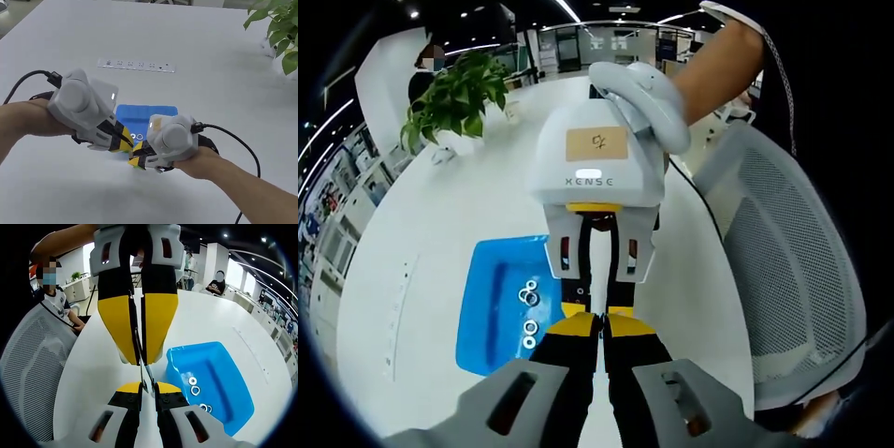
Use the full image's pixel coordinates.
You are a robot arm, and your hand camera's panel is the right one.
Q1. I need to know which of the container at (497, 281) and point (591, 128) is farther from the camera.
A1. The container at (497, 281).

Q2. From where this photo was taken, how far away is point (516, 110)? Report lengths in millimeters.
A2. 613 mm.

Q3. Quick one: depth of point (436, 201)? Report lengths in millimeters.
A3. 393 mm.

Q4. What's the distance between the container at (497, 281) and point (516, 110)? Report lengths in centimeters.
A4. 64.7 cm.

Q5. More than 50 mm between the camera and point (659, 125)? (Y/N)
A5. Y.

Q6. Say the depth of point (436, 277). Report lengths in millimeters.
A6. 255 mm.

